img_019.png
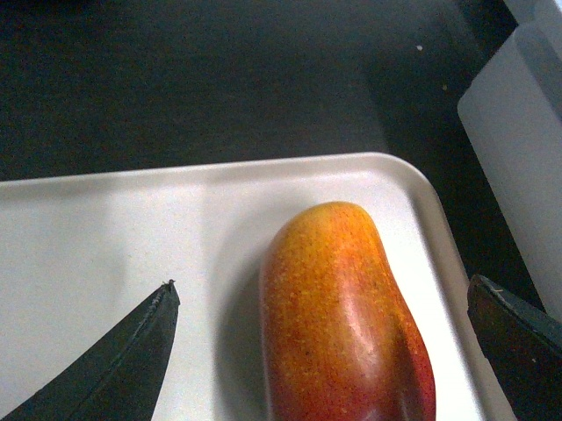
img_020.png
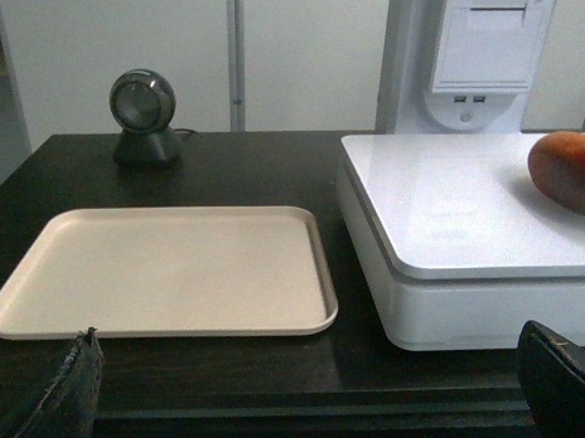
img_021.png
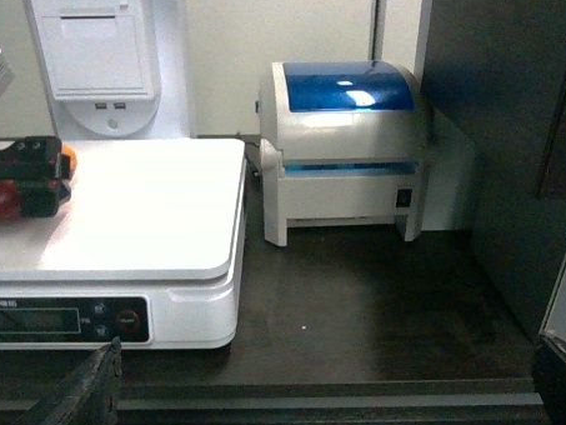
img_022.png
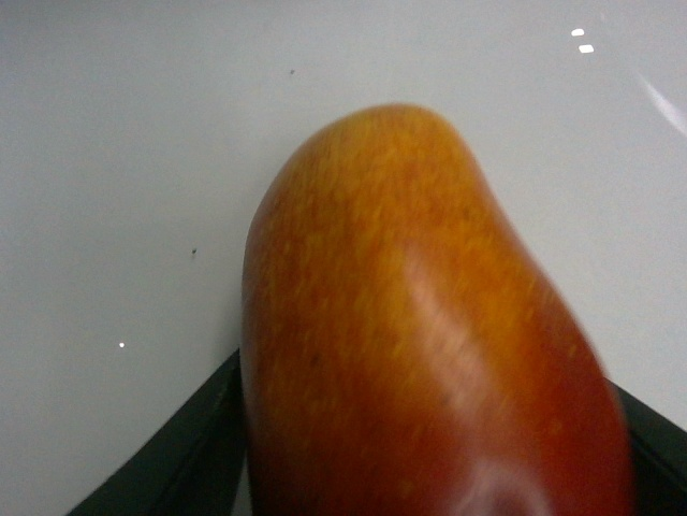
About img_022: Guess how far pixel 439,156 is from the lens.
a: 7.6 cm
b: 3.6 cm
a
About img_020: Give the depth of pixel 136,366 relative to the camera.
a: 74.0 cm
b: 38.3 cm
b
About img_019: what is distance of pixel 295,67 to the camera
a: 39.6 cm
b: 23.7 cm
b
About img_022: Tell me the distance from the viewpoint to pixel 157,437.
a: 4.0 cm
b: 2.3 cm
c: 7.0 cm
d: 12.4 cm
c
